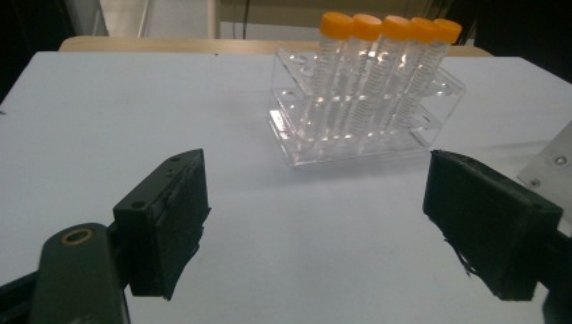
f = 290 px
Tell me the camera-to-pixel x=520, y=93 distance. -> 0.446 metres
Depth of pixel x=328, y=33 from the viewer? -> 0.190 metres
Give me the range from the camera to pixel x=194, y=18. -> 2.387 metres
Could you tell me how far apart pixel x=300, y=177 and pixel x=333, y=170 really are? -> 0.033 metres
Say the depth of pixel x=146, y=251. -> 0.067 metres
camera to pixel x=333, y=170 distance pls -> 0.258 metres
